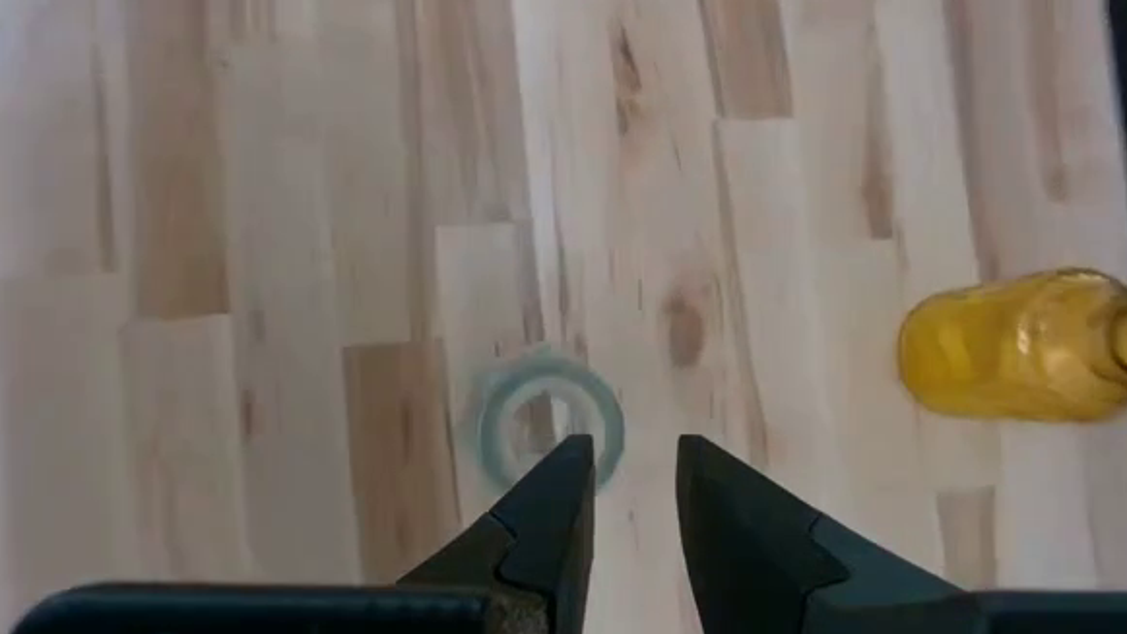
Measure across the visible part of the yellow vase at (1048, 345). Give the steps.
Physical span: about 5.7 cm
Edges: (1048, 272), (1048, 419)
Span in the image = 419 - 272 = 147 px
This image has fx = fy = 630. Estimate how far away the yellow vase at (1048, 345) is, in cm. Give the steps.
Depth = focal length * physical span / span in the image = 630 * 5.7 / 147 = 24.4 cm
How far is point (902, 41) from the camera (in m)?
0.317
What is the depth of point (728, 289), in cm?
29.7
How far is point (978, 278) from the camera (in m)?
0.315
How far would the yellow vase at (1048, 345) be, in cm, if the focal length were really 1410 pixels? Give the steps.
Depth = focal length * physical span / span in the image = 1410 * 5.7 / 147 = 54.7 cm
